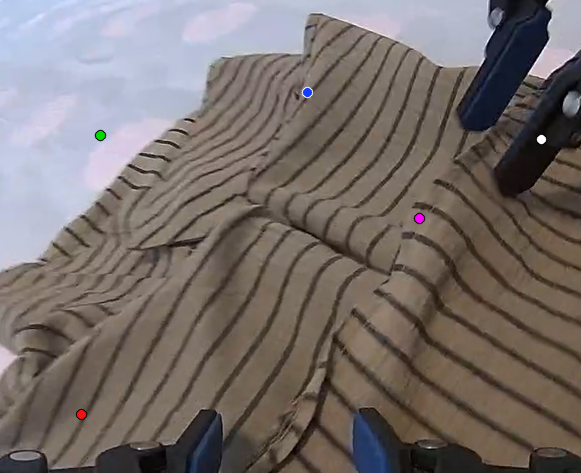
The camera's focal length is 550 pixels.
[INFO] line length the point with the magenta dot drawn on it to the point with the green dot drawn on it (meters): 0.271
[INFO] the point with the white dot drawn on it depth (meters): 0.178
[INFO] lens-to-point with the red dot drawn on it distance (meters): 0.183
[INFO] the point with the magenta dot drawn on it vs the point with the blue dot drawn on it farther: point with the blue dot drawn on it
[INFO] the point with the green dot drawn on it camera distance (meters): 0.379
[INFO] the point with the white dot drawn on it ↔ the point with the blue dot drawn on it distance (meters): 0.117
